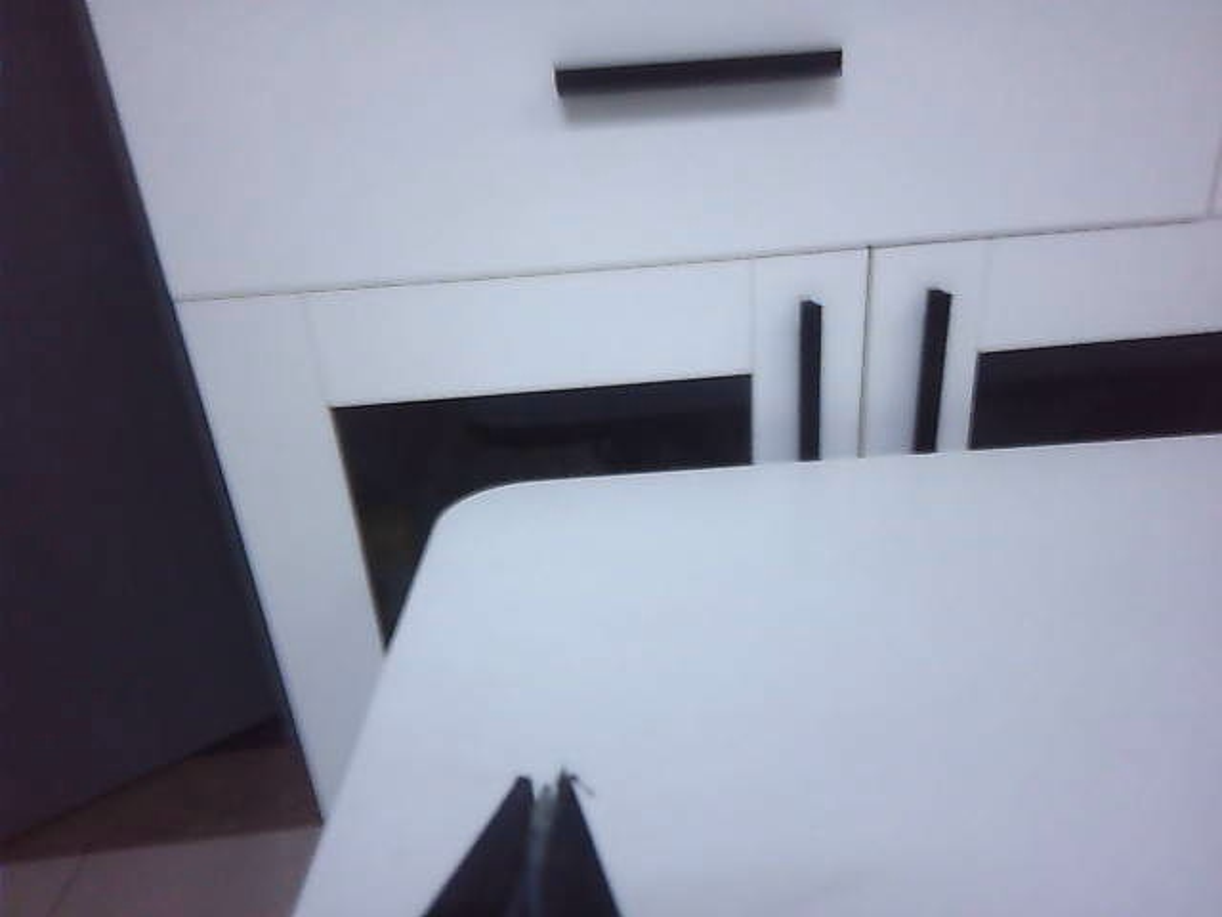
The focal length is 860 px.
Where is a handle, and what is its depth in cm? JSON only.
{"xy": [804, 65], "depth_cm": 44.9}
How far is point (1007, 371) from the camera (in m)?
0.55
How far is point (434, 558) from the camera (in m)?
0.44
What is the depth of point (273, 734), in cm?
152.3
